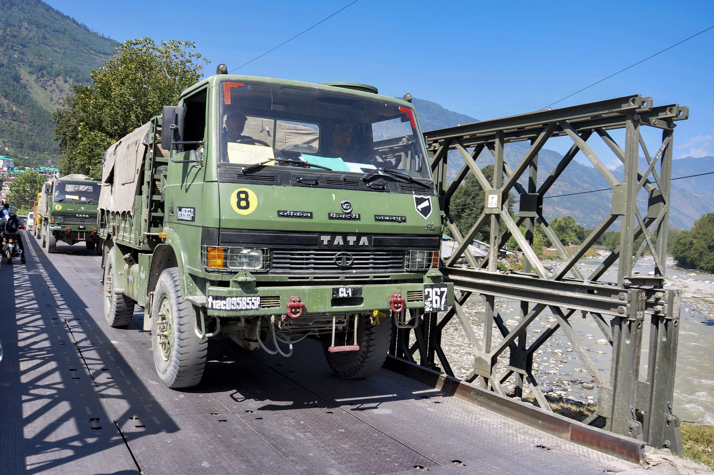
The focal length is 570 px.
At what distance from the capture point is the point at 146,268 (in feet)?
23.0

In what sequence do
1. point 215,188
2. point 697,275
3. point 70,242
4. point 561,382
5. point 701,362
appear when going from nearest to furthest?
1. point 215,188
2. point 561,382
3. point 701,362
4. point 70,242
5. point 697,275

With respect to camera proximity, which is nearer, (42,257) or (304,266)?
(304,266)

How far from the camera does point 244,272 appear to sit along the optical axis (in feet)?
15.8

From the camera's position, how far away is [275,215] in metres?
4.90

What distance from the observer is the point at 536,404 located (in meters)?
9.24

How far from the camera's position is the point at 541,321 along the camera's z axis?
74.6ft

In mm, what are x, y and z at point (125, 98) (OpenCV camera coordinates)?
(-10067, -6046, 25031)

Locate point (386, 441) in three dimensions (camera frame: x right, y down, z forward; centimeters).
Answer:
(25, 169, 475)

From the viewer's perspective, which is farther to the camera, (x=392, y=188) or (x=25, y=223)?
(x=25, y=223)

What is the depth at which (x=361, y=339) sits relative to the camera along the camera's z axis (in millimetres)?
6312

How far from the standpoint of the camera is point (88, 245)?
2409 centimetres

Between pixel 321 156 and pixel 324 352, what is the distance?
2741 millimetres

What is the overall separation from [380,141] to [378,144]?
0.09 meters

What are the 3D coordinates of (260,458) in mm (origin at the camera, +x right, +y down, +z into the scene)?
(-722, 1648, 4281)

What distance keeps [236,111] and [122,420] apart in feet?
9.48

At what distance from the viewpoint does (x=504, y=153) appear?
8.35m

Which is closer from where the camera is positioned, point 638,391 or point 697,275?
point 638,391

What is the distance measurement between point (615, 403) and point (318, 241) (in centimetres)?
295

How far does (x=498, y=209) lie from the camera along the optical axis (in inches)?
251

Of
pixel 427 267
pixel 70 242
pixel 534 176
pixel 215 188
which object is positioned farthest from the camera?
pixel 70 242

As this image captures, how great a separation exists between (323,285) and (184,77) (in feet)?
76.7

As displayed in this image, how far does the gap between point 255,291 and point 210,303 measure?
1.24ft
